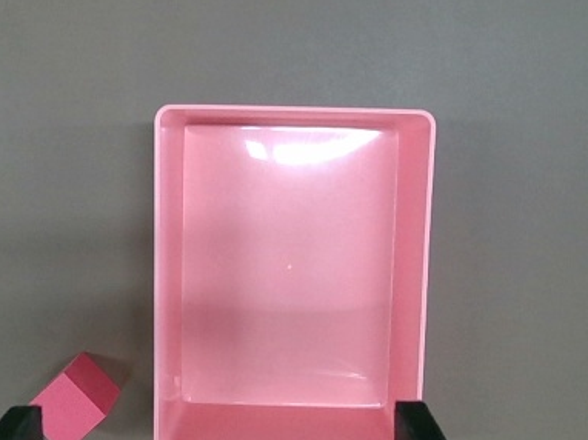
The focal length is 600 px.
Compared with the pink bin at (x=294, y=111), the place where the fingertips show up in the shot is lower.
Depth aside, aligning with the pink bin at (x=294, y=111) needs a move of 2 inches to the right and 4 inches up.
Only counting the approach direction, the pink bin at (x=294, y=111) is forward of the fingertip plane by 14 inches.
